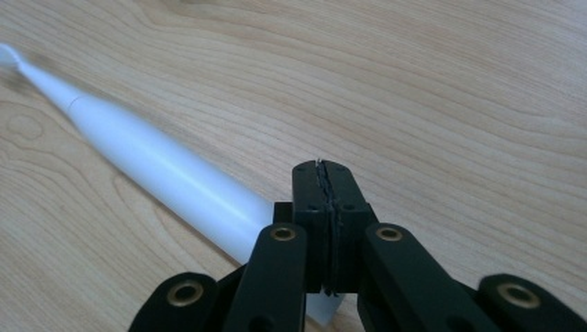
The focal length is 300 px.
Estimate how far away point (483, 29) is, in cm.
17.2
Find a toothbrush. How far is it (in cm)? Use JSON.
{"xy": [224, 210], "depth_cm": 10.1}
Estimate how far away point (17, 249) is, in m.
0.132
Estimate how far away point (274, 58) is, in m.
0.172
